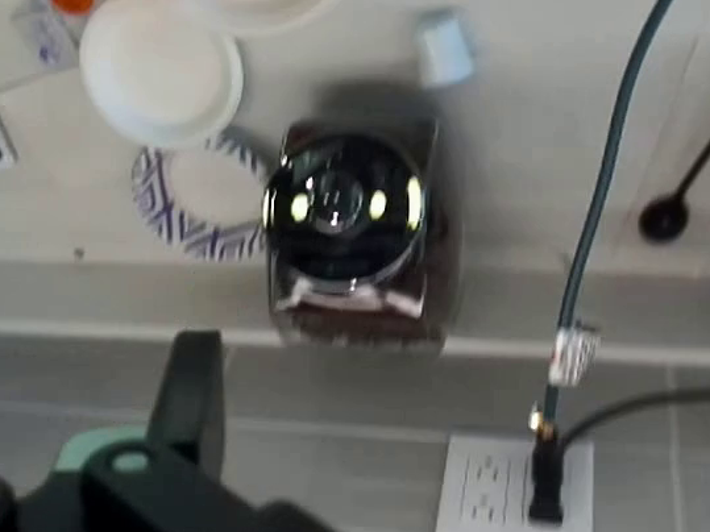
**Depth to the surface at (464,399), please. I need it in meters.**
0.868

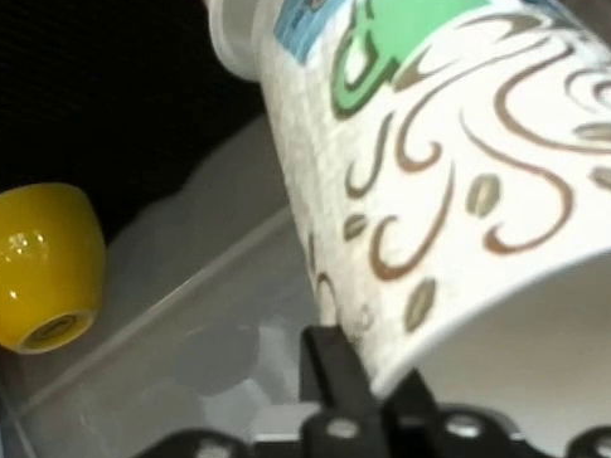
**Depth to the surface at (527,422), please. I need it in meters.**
0.194

